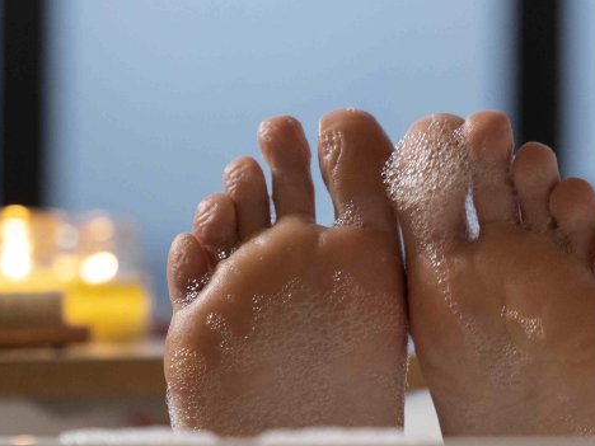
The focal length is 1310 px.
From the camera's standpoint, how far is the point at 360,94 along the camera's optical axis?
9.86ft

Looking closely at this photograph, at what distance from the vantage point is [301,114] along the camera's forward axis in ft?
9.43

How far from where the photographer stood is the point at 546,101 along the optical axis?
2.90 m

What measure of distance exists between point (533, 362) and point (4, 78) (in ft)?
8.32

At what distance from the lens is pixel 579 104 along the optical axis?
2.90 m

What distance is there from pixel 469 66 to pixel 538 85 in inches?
6.7

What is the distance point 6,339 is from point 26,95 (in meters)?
1.90

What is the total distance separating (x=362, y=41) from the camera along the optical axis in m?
3.05

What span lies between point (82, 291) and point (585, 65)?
182 cm

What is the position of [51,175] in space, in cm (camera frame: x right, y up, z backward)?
(-56, 11, -306)

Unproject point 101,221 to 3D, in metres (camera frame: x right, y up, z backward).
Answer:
(-0.22, 0.00, -1.47)

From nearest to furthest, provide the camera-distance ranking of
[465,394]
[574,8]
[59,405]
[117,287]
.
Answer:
[465,394], [59,405], [117,287], [574,8]

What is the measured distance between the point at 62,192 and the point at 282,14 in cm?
66

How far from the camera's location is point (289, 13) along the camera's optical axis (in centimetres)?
311

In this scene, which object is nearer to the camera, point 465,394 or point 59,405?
point 465,394

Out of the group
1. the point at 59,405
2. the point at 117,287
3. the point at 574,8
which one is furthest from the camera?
the point at 574,8

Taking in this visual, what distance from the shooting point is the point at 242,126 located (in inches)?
117

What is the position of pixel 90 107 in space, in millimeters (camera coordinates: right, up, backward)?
(-474, 266, -3085)

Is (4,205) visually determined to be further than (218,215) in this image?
Yes

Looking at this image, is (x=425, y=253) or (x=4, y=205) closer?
(x=425, y=253)

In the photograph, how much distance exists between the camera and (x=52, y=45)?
3.06 m

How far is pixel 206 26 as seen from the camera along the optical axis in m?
3.12

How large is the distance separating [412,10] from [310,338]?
2.45 m
